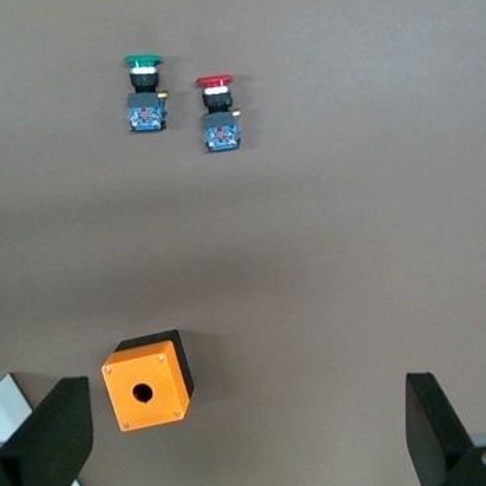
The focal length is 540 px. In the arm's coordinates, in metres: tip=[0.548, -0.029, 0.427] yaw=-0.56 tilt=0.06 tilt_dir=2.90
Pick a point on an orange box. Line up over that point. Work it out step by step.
Orange box: pixel (147, 374)
Going straight down, the gripper lands at: (293, 189)
Gap right in the picture ≈ -0.155 m
Gap up in the picture ≈ -0.190 m
Picture right, in the arm's axes = (cos(yaw), sin(yaw)) = (cos(-0.56), sin(-0.56)) = (0.847, -0.531)
Picture up, in the arm's axes = (-sin(yaw), cos(yaw)) = (0.531, 0.847)
Move = gap right * picture right + gap up * picture up = -0.155 * (0.847, -0.531) + (-0.190) * (0.531, 0.847) = (-0.232, -0.079) m
Target = tip + move = (0.548, -0.029) + (-0.232, -0.079) = (0.316, -0.108) m
Distance to move = sqrt((-0.232)^2 + (-0.079)^2) = 0.245 m
Already lined up (within 0.02 m)? 0.245 >= 0.02, so no
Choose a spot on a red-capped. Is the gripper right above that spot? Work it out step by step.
Red-capped: pixel (208, 82)
Going straight down, the gripper lands at: (293, 189)
Gap right in the picture ≈ -0.085 m
Gap up in the picture ≈ 0.117 m
Picture right, in the arm's axes = (cos(yaw), sin(yaw)) = (cos(-0.56), sin(-0.56)) = (0.847, -0.531)
Picture up, in the arm's axes = (-sin(yaw), cos(yaw)) = (0.531, 0.847)
Move = gap right * picture right + gap up * picture up = -0.085 * (0.847, -0.531) + 0.117 * (0.531, 0.847) = (-0.010, 0.144) m
Target = tip + move = (0.548, -0.029) + (-0.010, 0.144) = (0.538, 0.115) m
Distance to move = sqrt((-0.010)^2 + 0.144^2) = 0.144 m
Lined up (within 0.02 m)? 0.144 >= 0.02, so no
